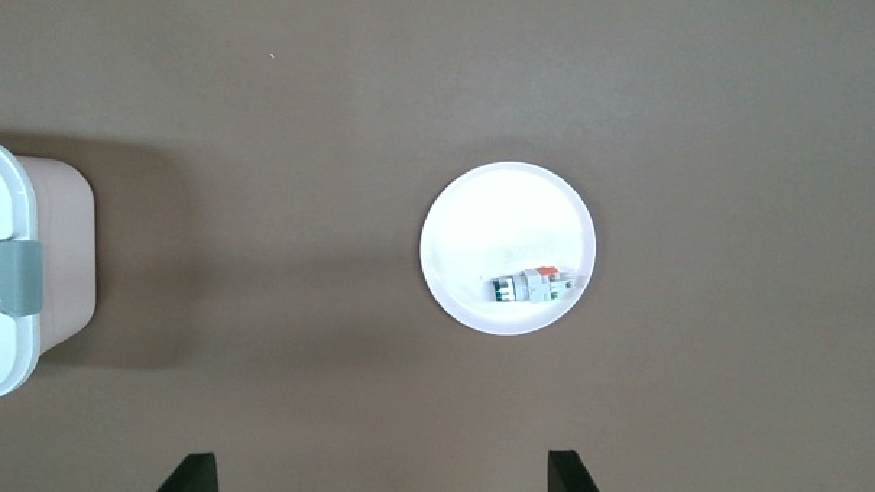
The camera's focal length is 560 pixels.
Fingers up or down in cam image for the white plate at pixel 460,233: up
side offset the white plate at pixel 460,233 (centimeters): 6 to the right
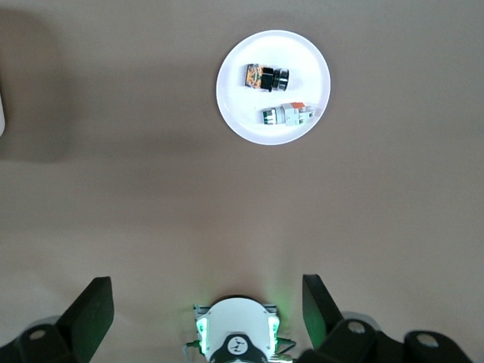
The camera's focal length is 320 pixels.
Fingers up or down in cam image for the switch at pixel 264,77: up
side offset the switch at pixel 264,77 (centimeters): 7 to the right
